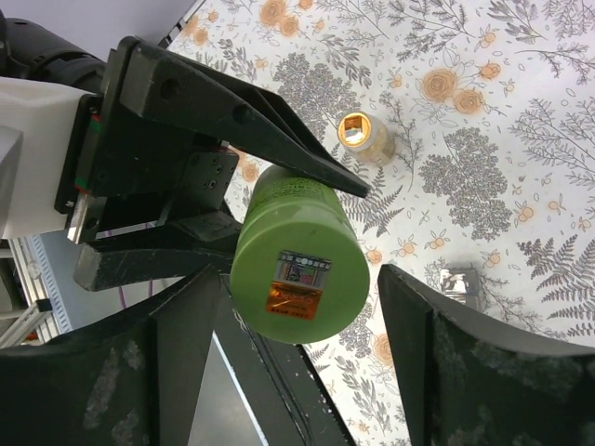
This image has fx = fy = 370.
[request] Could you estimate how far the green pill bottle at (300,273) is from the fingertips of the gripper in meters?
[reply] Around 0.024 meters
